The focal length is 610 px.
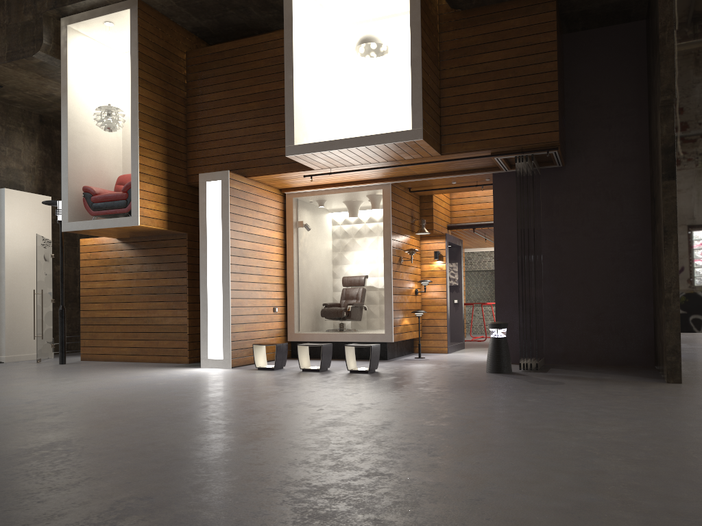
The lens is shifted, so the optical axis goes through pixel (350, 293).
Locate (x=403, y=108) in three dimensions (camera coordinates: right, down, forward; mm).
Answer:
(836, -2949, 9682)

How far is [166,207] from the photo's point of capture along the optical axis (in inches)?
388

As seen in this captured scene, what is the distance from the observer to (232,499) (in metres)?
2.97

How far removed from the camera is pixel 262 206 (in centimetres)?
1036

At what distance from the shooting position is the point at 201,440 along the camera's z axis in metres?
4.32

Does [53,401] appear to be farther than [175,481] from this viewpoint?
Yes

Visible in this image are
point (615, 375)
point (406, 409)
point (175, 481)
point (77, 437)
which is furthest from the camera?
point (615, 375)

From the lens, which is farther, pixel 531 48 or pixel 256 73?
pixel 256 73

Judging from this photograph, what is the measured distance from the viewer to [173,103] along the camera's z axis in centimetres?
1009

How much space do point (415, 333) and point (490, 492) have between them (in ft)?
27.5

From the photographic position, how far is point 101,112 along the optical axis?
32.0 ft

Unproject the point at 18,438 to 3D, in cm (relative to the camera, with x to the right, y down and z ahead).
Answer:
(-244, 107, 446)

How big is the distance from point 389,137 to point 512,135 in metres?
1.72

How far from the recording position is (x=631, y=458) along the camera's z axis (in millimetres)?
3629

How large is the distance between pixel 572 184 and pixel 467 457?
6.72 m

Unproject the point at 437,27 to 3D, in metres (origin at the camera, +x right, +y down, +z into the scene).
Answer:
(1.22, -3.78, 8.61)

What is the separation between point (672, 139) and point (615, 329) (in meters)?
3.08

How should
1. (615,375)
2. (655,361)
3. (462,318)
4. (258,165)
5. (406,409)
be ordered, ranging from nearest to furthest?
1. (406,409)
2. (615,375)
3. (655,361)
4. (258,165)
5. (462,318)

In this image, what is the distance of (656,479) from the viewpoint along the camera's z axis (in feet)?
10.5

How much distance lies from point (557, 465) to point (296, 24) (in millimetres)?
7309

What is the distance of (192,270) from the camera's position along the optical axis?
411 inches

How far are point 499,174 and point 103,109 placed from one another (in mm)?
6442

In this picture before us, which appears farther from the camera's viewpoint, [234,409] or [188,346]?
[188,346]
